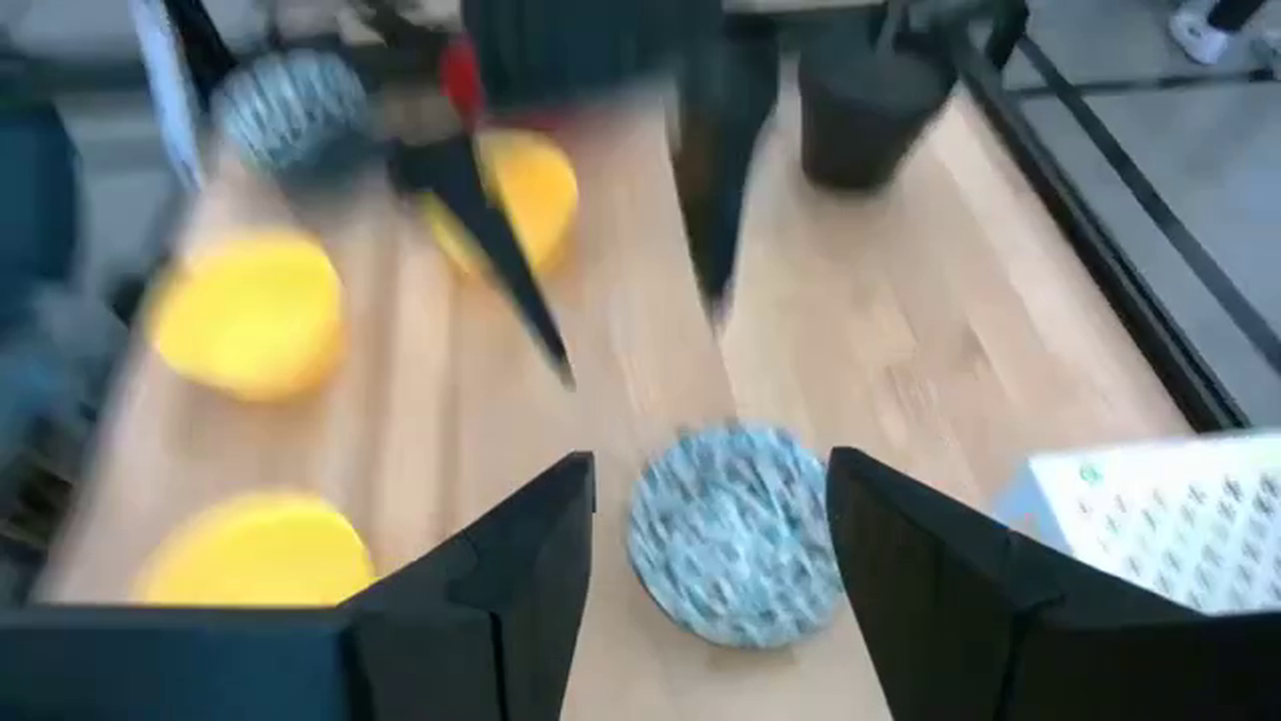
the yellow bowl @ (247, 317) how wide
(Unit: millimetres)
121
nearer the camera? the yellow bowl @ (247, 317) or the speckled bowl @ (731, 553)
speckled bowl
